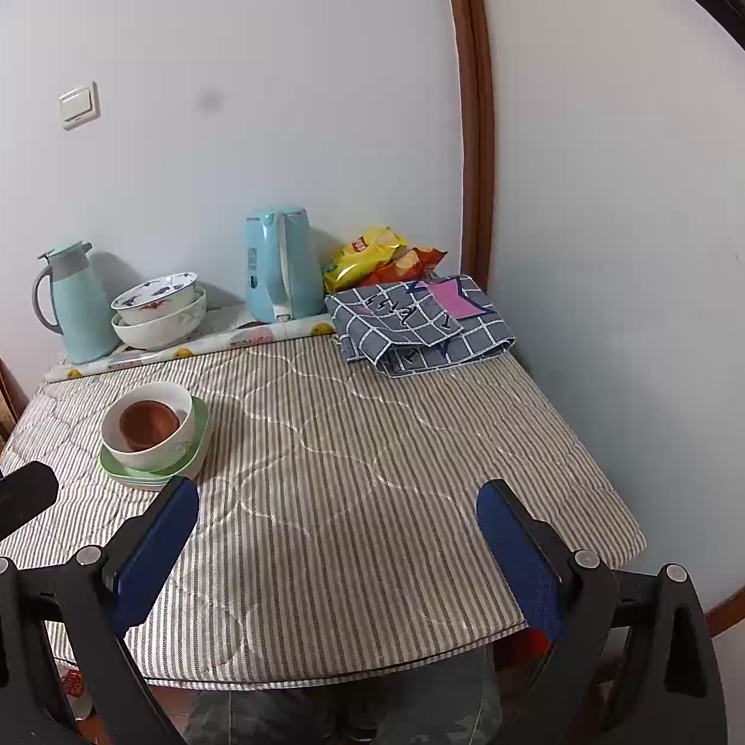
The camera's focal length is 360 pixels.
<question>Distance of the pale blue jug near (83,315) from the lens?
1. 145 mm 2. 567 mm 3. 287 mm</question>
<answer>2. 567 mm</answer>
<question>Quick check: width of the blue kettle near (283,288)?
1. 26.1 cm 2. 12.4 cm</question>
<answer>2. 12.4 cm</answer>
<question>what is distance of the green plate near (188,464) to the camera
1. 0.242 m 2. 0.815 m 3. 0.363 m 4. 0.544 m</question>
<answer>3. 0.363 m</answer>
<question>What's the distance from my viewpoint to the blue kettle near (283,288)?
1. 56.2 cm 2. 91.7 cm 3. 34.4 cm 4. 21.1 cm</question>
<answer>1. 56.2 cm</answer>
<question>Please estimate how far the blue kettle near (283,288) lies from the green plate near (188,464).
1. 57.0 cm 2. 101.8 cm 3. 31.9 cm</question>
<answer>3. 31.9 cm</answer>
